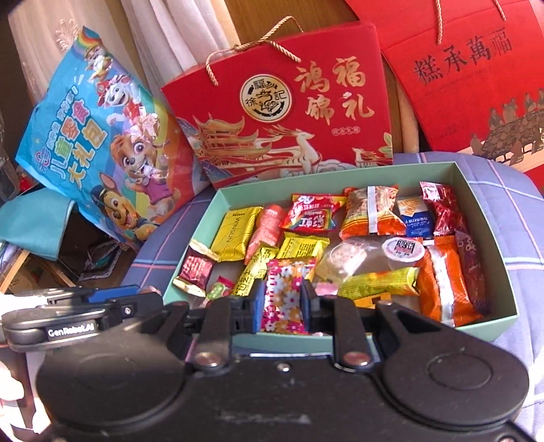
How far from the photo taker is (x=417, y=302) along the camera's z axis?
23.1 centimetres

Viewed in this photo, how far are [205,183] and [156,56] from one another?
0.29 meters

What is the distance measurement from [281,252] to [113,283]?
72.6cm

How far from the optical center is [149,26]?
0.985 feet

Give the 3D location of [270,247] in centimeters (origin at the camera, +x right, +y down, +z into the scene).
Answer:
(-1.4, 2.9, 31.9)

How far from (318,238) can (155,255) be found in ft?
1.04

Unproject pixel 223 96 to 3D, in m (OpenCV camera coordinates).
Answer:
(-0.082, -0.180, 0.317)

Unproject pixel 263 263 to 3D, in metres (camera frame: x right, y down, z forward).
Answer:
(-0.022, 0.048, 0.310)

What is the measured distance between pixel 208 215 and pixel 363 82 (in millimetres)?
292

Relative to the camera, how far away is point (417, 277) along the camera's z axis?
23.8 centimetres

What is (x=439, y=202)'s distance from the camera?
0.29 metres

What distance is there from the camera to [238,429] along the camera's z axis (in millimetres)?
35

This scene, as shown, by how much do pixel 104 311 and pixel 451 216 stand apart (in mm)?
363

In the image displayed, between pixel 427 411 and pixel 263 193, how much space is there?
1.252ft

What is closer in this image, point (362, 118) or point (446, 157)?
point (362, 118)

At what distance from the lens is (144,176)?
0.45 m

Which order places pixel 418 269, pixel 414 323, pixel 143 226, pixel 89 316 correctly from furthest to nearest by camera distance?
pixel 143 226, pixel 418 269, pixel 89 316, pixel 414 323

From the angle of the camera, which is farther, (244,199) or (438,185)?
(244,199)

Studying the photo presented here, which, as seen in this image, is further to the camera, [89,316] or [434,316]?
[434,316]

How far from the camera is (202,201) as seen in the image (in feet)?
1.71

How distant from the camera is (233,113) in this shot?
13.22 inches

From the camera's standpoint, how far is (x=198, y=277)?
12.44 inches

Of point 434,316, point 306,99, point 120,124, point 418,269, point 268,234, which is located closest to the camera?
point 434,316
